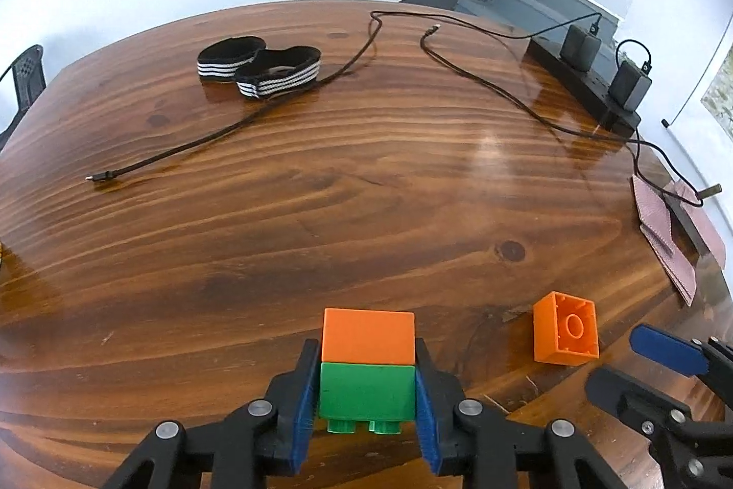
The real-world width of the orange brick at [356, 336] is close to 2 centimeters.
Lengthwise, the orange brick at [356, 336] comes in at around 3 centimeters.
The orange brick at [356, 336] is at a depth of 10 centimeters.
